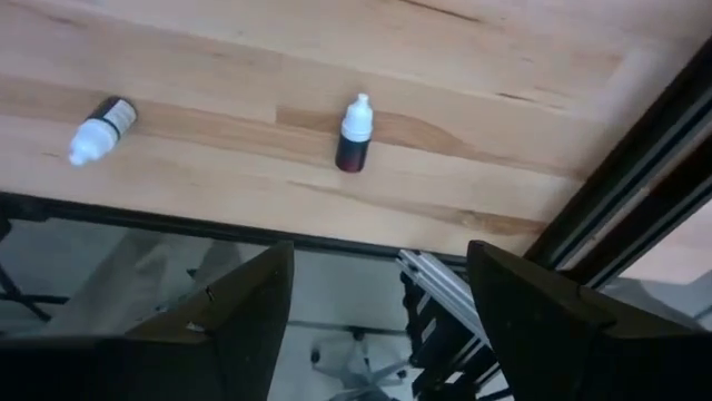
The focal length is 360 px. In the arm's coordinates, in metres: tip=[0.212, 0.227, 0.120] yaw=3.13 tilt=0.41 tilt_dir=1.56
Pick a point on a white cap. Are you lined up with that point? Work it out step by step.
White cap: at (357, 126)
Going straight down, the gripper lands at: (374, 72)
Gap right in the image ≈ -0.009 m
Gap up in the image ≈ -0.024 m
Image right, in the arm's axes = (cos(yaw), sin(yaw)) = (cos(3.13), sin(3.13)) = (-1.000, 0.012)
Image up, in the arm's axes = (-sin(yaw), cos(yaw)) = (-0.012, -1.000)
Move = gap right × image right + gap up × image up = -0.009 × (-1.000, 0.012) + (-0.024) × (-0.012, -1.000) = (0.009, 0.024) m
New position = tip + move = (0.212, 0.227) + (0.009, 0.024) = (0.221, 0.251) m
Distance to move = √(0.009² + 0.024²) = 0.026 m
Lined up (within 0.02 m)? 0.026 ≥ 0.02, so no
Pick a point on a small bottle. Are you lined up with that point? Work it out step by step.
Small bottle: at (109, 120)
Going straight down, the gripper lands at: (374, 72)
Gap right in the image ≈ -0.143 m
Gap up in the image ≈ -0.015 m
Image right, in the arm's axes = (cos(yaw), sin(yaw)) = (cos(3.13), sin(3.13)) = (-1.000, 0.012)
Image up, in the arm's axes = (-sin(yaw), cos(yaw)) = (-0.012, -1.000)
Move = gap right × image right + gap up × image up = -0.143 × (-1.000, 0.012) + (-0.015) × (-0.012, -1.000) = (0.143, 0.013) m
New position = tip + move = (0.212, 0.227) + (0.143, 0.013) = (0.355, 0.240) m
Distance to move = √(0.143² + 0.013²) = 0.144 m
Lined up (within 0.02 m)? 0.144 ≥ 0.02, so no
